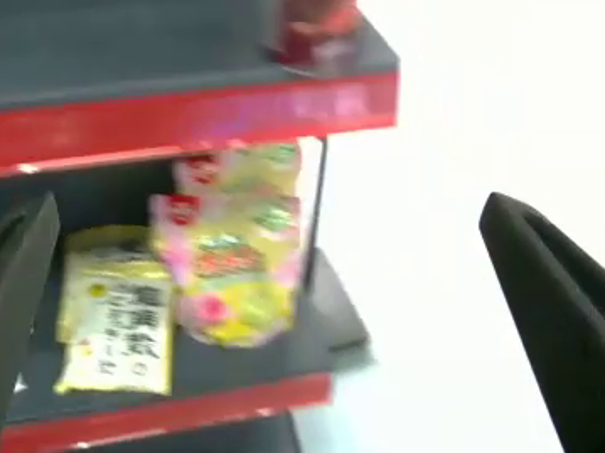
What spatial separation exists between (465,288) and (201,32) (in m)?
1.31

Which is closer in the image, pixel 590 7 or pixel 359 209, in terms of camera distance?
pixel 359 209

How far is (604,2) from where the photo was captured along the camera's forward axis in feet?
8.78

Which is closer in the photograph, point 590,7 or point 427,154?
point 427,154

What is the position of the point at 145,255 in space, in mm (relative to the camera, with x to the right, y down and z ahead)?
(-227, 42, 768)

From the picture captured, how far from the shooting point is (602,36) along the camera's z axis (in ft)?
8.23

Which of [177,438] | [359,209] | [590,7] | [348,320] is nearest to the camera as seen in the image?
[177,438]

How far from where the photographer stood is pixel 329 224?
164.2 cm

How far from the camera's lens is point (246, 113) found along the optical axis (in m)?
0.38

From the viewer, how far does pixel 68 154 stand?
13.72 inches

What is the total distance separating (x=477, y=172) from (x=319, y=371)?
1358 millimetres

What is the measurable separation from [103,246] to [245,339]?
0.818ft

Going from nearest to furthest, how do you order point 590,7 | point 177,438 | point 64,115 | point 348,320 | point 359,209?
point 64,115 < point 177,438 < point 348,320 < point 359,209 < point 590,7

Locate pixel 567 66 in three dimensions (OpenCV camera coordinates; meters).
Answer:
(1.032, -0.634, 2.349)

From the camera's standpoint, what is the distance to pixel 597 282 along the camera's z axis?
0.336 ft

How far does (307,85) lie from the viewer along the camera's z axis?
1.241 ft

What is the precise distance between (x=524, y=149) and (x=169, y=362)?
1.68 m

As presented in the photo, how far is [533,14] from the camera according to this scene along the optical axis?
2.54m

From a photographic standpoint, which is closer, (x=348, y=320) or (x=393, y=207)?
(x=348, y=320)

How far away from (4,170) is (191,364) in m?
0.41

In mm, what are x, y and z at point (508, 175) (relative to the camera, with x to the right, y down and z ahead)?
(660, -164, 1915)

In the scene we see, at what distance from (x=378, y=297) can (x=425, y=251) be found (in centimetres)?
22.6

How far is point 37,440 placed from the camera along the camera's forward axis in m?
0.62
